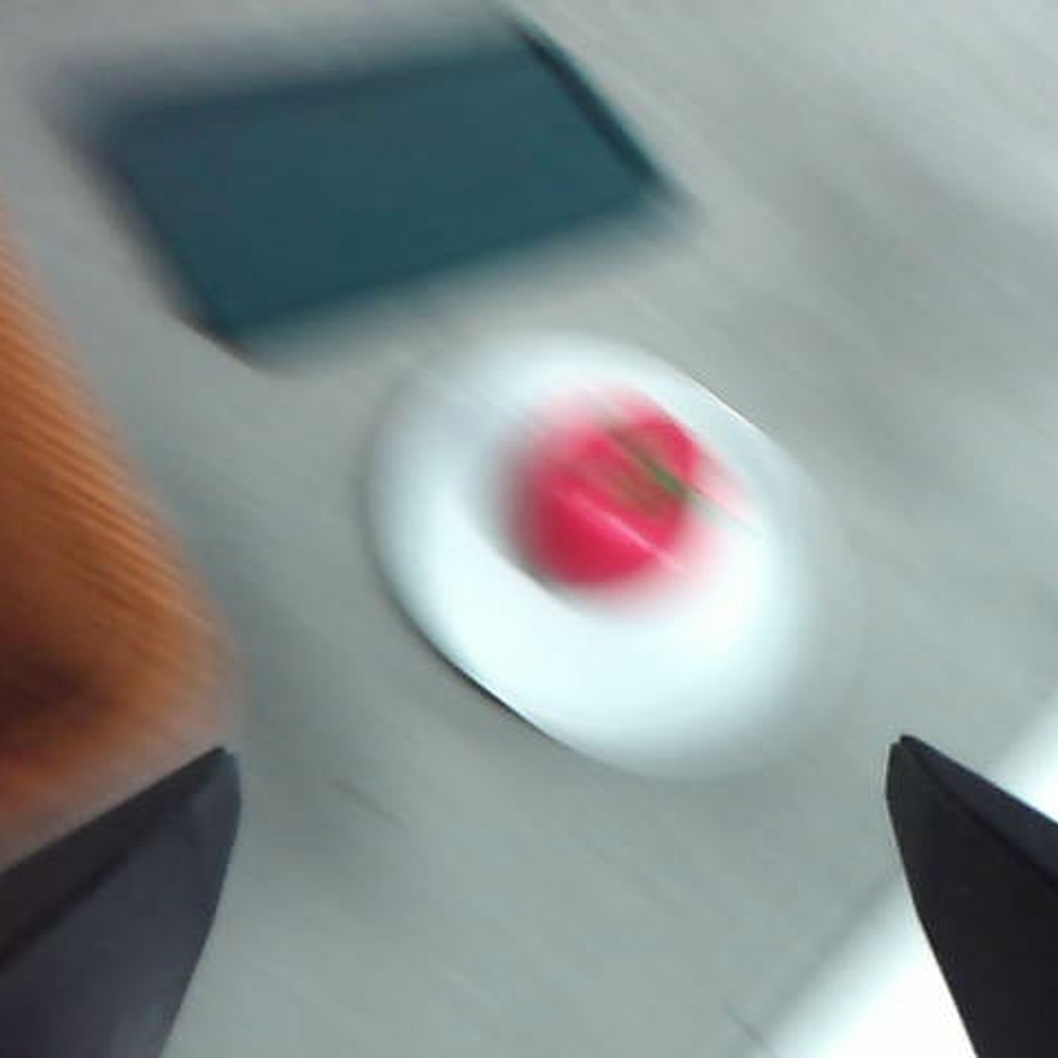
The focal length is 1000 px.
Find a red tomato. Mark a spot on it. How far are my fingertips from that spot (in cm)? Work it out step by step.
Where the fingertips would meet: pixel (575, 770), depth ~ 12.3 cm
Red tomato: pixel (607, 483), depth ~ 37.4 cm
Forward = object depth - fingertip depth = 37.4 - 12.3 = 25.1 cm
Right of the fingertips ~ 1.4 cm
Down from the fingertips ~ -4.7 cm
Distance = sqrt(forward**2 + right**2 + down**2) = sqrt(25.1**2 + 1.4**2 + (-4.7)**2) = 25.6 cm
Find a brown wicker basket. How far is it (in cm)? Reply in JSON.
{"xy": [38, 673], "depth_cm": 31.7}
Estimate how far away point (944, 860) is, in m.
0.11
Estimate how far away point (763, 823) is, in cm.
39.0
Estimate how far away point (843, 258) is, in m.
0.58
